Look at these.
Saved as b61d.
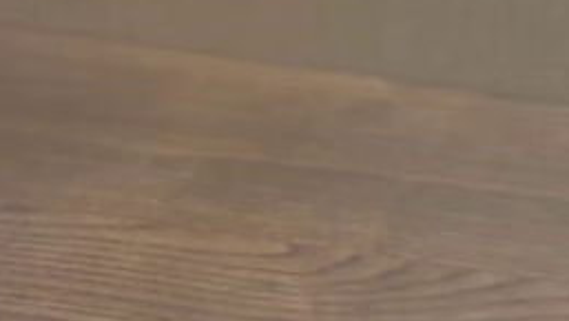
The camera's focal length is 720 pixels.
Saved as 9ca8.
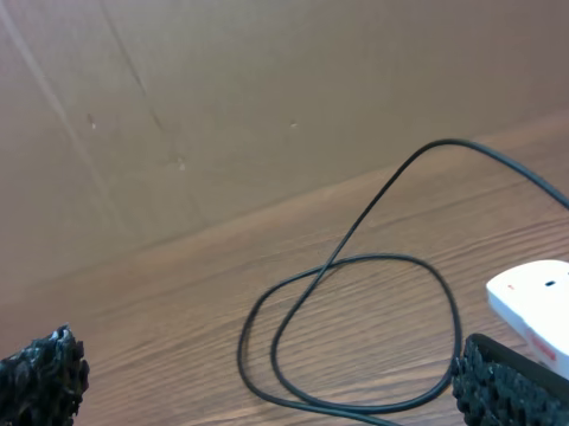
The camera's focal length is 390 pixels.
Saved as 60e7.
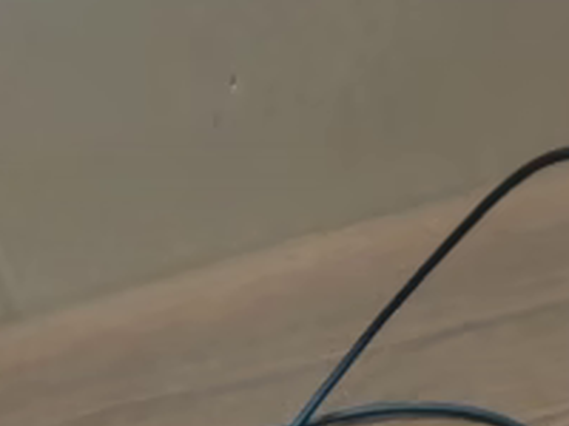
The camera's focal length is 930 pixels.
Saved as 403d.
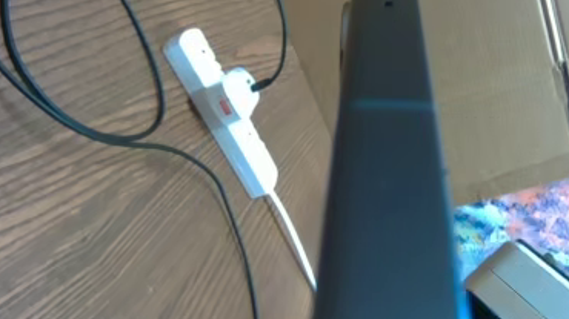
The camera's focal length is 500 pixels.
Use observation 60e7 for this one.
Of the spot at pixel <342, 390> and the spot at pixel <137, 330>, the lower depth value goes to the spot at pixel <342, 390>.
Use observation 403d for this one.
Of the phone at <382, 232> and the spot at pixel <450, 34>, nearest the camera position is the phone at <382, 232>.
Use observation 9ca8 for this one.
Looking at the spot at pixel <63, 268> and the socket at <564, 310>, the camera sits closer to the socket at <564, 310>.
